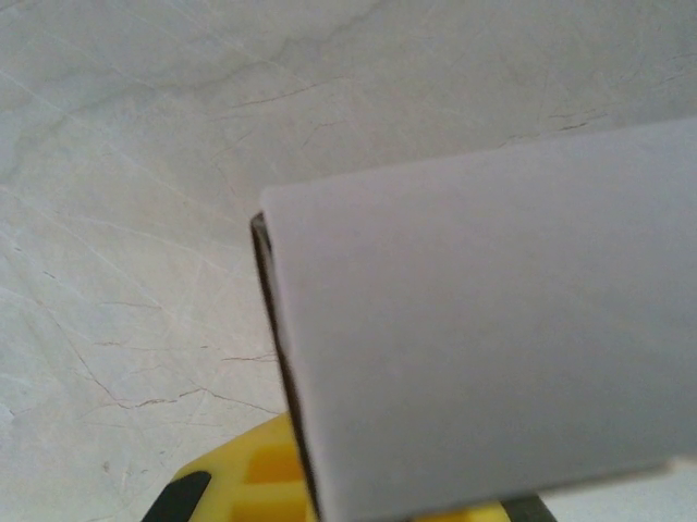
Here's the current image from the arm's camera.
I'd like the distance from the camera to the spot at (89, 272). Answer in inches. 6.6 inches.
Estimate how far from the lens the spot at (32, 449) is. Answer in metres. 0.179 metres.
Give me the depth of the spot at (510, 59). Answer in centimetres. 15.1 centimetres.
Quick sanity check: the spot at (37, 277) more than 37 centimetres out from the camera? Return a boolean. False
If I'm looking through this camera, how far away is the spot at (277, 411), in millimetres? 171 millimetres.
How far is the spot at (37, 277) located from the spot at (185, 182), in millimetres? 73 millimetres.
